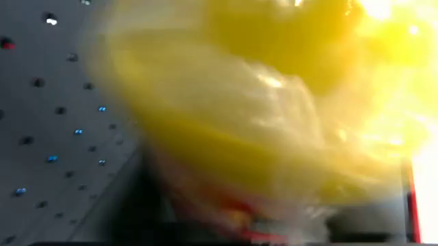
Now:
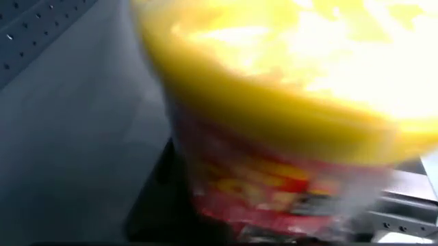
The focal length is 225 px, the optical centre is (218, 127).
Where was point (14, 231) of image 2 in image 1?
out of view
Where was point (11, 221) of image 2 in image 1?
out of view
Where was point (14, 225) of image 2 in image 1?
out of view
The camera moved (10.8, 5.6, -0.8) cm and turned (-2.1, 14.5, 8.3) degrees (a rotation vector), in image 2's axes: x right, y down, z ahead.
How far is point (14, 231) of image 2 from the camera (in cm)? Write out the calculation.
Same point in image 1: out of view, so can't triangulate
Depth: about 17.6 cm
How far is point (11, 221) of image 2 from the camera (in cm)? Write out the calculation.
Same point in image 1: out of view, so can't triangulate
Depth: about 18.0 cm
